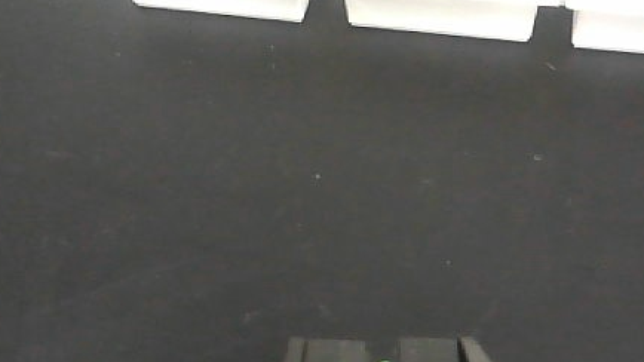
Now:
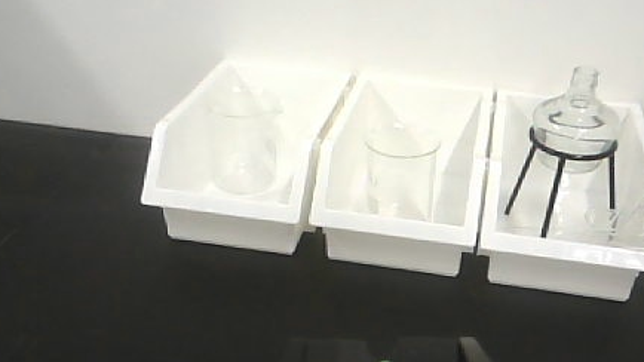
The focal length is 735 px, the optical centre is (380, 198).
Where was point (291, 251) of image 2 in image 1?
[300, 17]
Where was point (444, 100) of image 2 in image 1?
out of view
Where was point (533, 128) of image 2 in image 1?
out of view
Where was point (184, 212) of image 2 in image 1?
out of view
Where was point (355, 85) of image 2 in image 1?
out of view
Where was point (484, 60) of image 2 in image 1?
out of view
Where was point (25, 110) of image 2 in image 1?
out of view
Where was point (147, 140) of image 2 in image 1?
out of view
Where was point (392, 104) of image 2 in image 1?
out of view
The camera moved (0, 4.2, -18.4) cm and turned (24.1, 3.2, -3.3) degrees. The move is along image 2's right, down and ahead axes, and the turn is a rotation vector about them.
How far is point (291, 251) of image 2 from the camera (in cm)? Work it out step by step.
In image 1: (300, 17)
Lens distortion: small
With the camera's turn undone = (300, 17) rotated by (-24.1, -3.2, 3.3) degrees = (261, 325)
Parallax in y = 325 - 251 = 74 px
Pixels from centre = 325 - 198 = 127 px
Depth = (focal length × move down - pixels from centre × move ahead) / parallax = (735 × 4.2 - 127 × (-18.4)) / 74 = (3087 - (-2336.8)) / 74 = 5423.8 / 74 = 73.3 cm
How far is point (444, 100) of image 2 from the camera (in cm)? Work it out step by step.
In image 1: out of view, so can't triangulate
Estimated depth ≈ 82.8 cm
